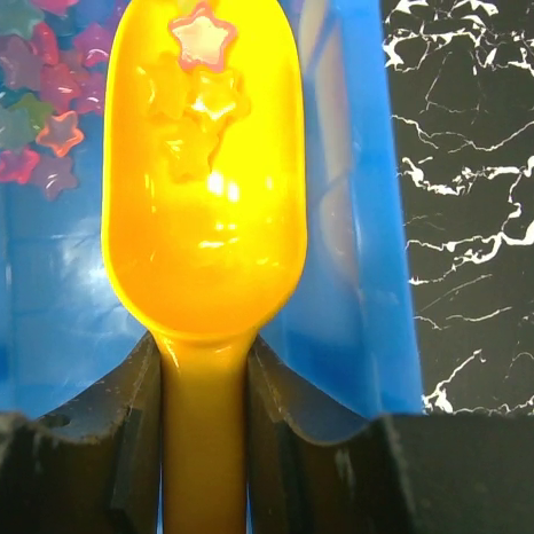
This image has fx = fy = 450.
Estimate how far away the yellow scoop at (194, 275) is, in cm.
12.1
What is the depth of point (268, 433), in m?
0.078
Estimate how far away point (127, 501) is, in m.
0.076
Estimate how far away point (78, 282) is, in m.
0.216
